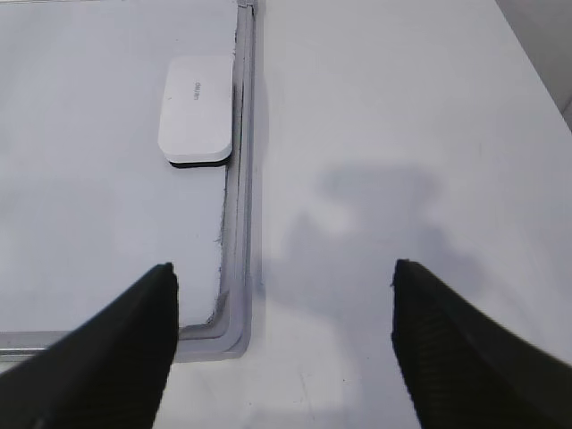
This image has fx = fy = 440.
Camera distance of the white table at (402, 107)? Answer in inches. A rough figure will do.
About 17 inches
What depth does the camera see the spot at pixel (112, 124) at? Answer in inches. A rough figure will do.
About 16 inches
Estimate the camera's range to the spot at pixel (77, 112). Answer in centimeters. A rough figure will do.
About 43 centimeters
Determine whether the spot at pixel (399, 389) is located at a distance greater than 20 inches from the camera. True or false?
False
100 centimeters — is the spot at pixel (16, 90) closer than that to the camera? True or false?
True
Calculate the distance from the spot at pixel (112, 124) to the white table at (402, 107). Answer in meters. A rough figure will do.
About 0.28 meters
